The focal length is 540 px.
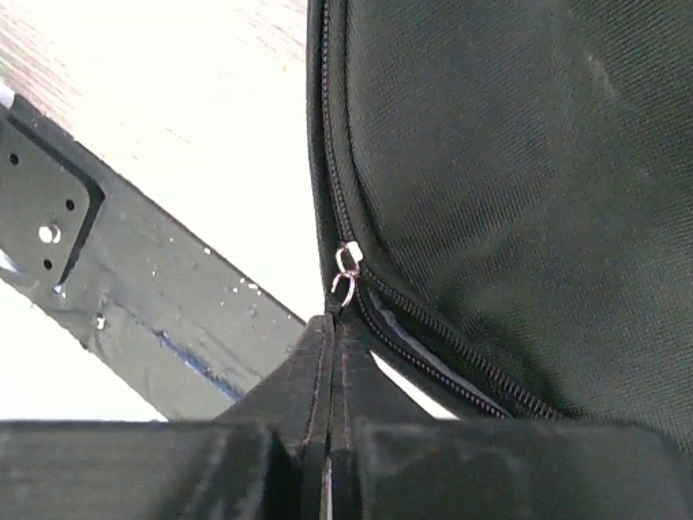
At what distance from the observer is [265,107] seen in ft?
0.74

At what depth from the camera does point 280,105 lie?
225 mm

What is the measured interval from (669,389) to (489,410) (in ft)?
0.18

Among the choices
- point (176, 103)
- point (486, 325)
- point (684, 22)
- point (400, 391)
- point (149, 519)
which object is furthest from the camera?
point (176, 103)

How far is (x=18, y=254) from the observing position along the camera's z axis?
290mm

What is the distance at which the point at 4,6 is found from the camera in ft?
0.85

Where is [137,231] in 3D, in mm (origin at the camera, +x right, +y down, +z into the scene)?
(-105, -14, 267)

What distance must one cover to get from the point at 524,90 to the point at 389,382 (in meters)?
0.11

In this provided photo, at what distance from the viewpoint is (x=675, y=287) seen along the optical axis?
0.511 ft

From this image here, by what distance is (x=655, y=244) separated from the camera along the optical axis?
15.5 centimetres

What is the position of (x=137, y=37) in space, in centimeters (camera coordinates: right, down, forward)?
(-9.4, -10.0, 23.9)

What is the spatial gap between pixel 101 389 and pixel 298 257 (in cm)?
15.4

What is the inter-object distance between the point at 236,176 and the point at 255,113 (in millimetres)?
29

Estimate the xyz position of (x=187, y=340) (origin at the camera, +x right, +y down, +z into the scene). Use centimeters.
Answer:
(-8.2, 4.2, 27.4)

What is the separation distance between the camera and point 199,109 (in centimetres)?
23.8

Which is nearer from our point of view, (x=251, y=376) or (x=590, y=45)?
(x=590, y=45)

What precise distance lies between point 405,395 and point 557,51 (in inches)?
4.59

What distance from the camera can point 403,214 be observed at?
0.17 meters

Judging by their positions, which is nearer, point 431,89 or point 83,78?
point 431,89

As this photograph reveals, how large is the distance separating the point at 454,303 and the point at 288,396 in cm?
9.7

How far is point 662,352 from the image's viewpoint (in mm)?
161

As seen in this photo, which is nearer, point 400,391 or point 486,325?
point 400,391

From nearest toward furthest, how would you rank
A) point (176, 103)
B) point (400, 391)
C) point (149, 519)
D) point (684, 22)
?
1. point (149, 519)
2. point (400, 391)
3. point (684, 22)
4. point (176, 103)
